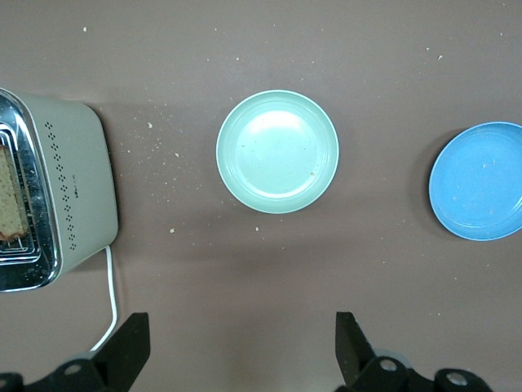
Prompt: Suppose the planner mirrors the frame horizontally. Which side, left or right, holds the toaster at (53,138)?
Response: Right

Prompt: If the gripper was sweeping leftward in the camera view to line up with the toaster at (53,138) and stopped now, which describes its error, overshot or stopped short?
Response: Stopped short

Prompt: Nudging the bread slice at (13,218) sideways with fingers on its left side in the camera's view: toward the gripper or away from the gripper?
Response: Toward the gripper

